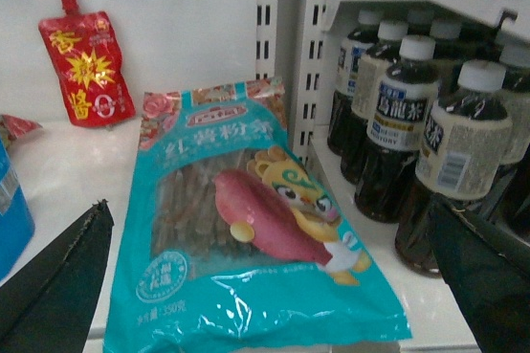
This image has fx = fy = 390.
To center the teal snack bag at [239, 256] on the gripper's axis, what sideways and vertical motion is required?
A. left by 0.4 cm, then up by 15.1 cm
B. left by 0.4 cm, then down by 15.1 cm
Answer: B. left by 0.4 cm, then down by 15.1 cm
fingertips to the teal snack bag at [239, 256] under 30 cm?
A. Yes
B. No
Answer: A. Yes
